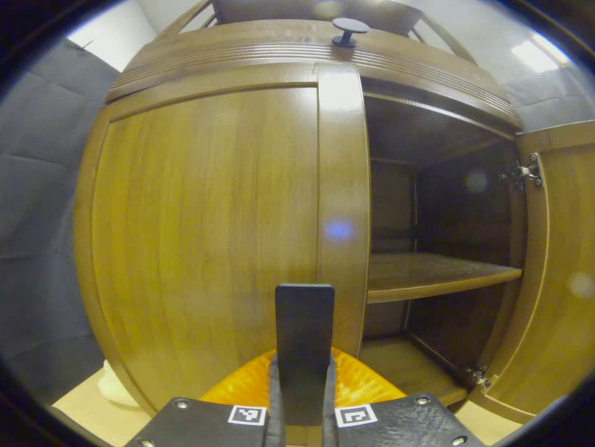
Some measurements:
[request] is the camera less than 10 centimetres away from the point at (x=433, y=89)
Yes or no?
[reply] no
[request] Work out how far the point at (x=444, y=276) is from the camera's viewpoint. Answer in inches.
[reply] 9.7 inches
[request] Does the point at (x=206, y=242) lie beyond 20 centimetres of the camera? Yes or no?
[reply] no
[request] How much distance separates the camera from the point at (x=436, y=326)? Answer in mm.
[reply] 427 millimetres
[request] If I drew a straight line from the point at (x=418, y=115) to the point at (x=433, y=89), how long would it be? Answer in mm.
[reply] 51 millimetres
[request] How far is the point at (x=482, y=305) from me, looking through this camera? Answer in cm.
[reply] 30.3 centimetres
